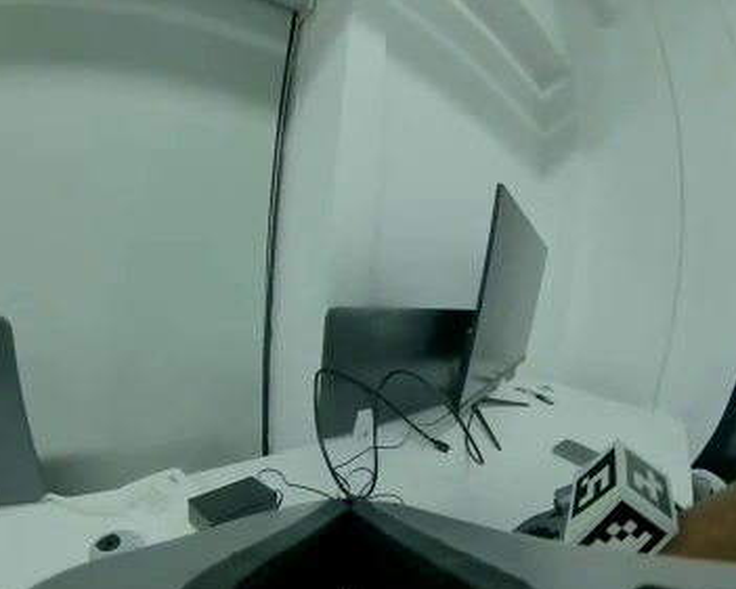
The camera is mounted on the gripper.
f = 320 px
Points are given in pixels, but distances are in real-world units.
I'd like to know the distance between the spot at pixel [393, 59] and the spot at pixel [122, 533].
97.7 centimeters.
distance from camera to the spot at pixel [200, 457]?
62.0 centimeters.
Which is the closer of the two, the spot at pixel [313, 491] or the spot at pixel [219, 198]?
The spot at pixel [313, 491].
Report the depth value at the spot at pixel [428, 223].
77.8 centimeters.
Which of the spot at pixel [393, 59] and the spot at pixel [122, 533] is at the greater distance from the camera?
The spot at pixel [393, 59].
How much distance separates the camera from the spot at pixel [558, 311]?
119.5 centimeters.
